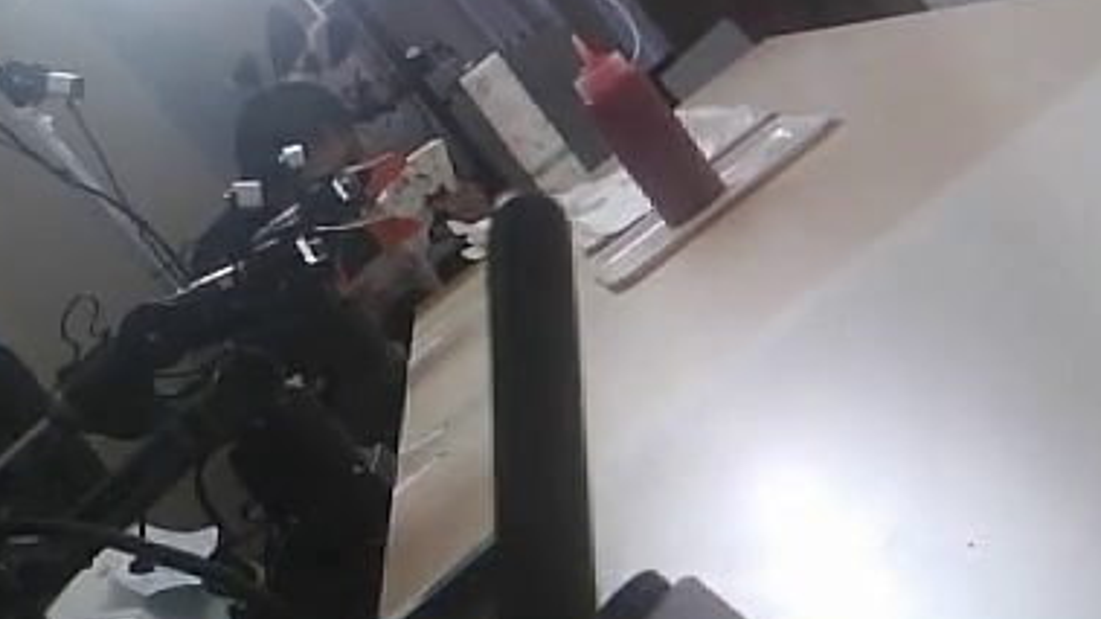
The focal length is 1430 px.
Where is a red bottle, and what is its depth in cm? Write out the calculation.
Location: (626, 103)
Edge pixels: (580, 42), (700, 211)
Size in pixels = √((700 − 580)² + (211 − 42)²) = 207 px
True size ≈ 20.2 cm
Depth = focal length × true size / size in pixels = 1430 × 20.2 / 207 = 139.5 cm
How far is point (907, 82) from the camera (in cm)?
127.0
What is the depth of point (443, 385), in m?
1.586
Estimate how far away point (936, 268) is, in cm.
79.0
